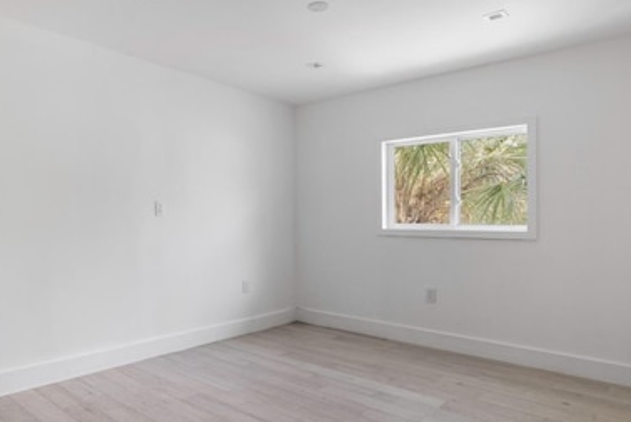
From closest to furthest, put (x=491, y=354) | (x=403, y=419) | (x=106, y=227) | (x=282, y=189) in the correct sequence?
1. (x=403, y=419)
2. (x=106, y=227)
3. (x=491, y=354)
4. (x=282, y=189)

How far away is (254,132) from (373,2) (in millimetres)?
2204

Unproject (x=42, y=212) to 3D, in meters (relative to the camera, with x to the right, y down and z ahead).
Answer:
(-1.93, 0.01, 2.93)

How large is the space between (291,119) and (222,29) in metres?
2.22

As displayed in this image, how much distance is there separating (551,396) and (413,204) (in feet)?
6.63

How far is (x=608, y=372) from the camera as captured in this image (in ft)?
11.7

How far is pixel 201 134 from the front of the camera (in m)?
4.18

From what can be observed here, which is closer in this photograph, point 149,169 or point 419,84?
point 149,169

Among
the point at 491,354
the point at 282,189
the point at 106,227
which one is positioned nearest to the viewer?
the point at 106,227

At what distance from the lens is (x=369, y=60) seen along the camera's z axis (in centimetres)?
390

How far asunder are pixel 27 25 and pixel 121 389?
257 centimetres

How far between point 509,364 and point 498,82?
2299 millimetres

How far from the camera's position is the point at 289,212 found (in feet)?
17.2

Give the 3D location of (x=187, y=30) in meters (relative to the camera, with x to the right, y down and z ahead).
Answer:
(-0.91, -1.25, 3.09)

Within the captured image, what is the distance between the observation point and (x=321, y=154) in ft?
16.7

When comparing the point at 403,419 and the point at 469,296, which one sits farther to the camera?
the point at 469,296

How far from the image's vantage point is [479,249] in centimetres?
413

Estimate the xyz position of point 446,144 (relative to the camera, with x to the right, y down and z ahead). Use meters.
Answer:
(1.16, -0.61, 4.49)

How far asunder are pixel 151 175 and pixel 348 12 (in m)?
1.99

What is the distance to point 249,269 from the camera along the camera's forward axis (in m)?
4.69

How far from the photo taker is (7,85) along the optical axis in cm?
276

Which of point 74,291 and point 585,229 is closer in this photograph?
point 74,291

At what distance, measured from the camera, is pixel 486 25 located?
3.32m
